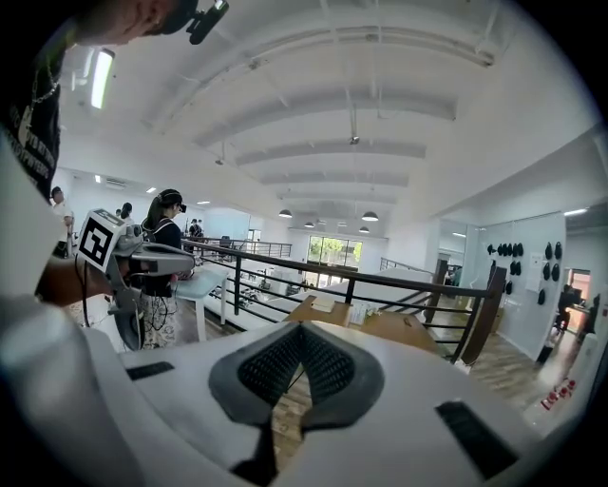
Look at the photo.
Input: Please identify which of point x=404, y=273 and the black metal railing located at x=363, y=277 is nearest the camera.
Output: The black metal railing located at x=363, y=277
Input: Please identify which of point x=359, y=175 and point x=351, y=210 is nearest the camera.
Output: Point x=359, y=175
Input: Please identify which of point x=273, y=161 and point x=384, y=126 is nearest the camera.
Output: Point x=384, y=126
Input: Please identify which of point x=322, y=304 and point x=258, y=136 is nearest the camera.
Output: Point x=322, y=304
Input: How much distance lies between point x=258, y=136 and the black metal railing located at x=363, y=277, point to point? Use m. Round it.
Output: 4.1 m
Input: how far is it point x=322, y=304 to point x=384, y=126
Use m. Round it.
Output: 3.6 m
